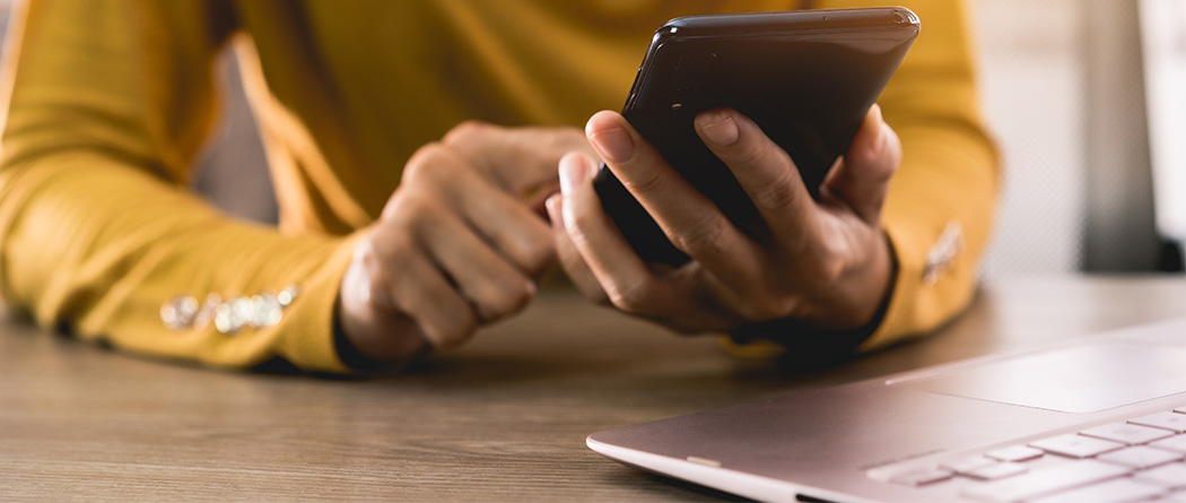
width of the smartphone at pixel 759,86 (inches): 2.7
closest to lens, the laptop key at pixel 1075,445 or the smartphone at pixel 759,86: laptop key
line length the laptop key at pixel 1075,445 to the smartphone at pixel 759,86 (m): 0.152
